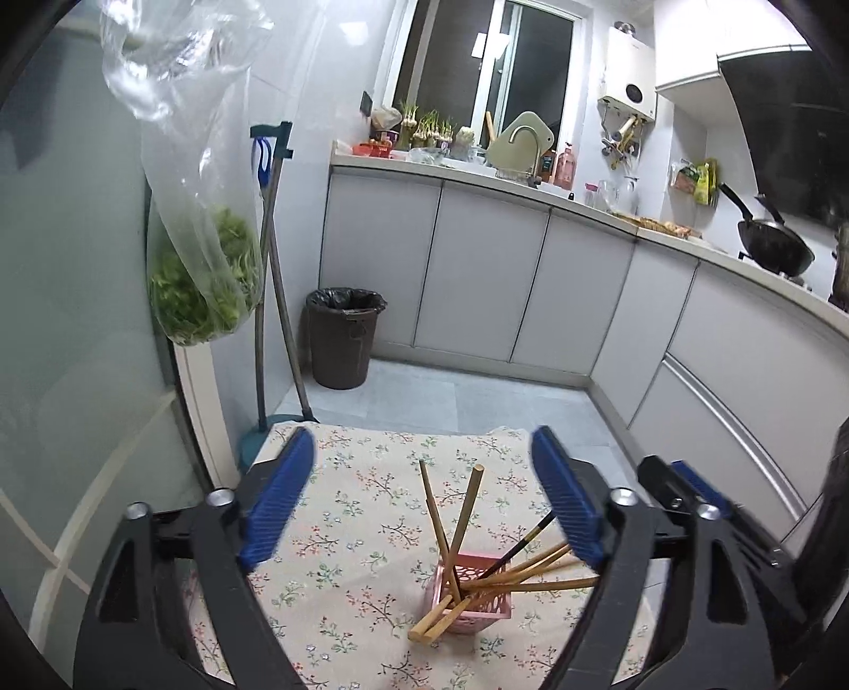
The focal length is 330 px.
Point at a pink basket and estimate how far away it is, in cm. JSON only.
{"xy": [482, 614], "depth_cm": 22.8}
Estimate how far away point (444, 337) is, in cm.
130.3
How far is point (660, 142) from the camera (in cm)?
112.7
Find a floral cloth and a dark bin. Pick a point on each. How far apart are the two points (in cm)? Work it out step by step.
Floral cloth: pixel (340, 590), depth: about 30.2 cm
Dark bin: pixel (343, 315), depth: about 97.7 cm
Gap across the image: about 41.5 cm
Depth gap = 97.7 - 30.2 = 67.5 cm
Distance = sqrt(gap across the image^2 + depth gap^2) = sqrt(41.5^2 + 67.5^2) = 79.2 cm
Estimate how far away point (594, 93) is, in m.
1.211
